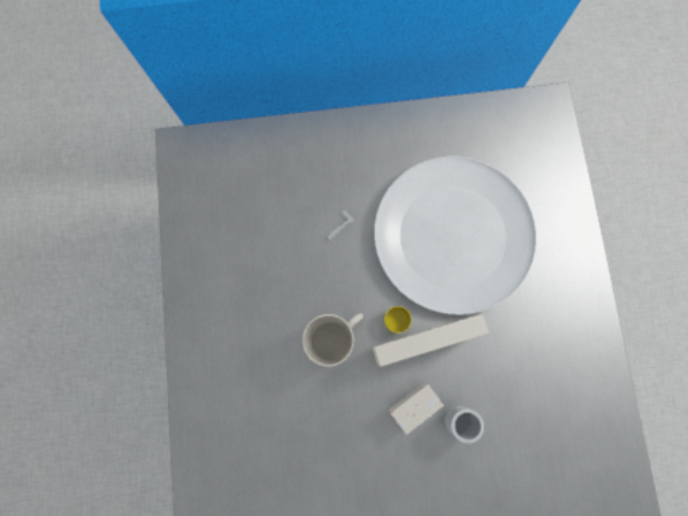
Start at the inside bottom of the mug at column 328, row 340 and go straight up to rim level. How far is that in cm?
10
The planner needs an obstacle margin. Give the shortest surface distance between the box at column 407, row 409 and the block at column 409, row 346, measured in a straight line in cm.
5
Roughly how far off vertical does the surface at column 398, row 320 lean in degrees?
89
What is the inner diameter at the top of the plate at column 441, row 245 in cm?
27
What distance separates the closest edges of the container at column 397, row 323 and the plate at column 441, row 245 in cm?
2
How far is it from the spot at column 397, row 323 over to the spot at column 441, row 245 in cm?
16
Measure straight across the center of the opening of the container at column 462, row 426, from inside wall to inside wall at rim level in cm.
4
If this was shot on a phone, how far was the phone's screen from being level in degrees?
10
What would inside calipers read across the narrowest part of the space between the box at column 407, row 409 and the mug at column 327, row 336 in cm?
11
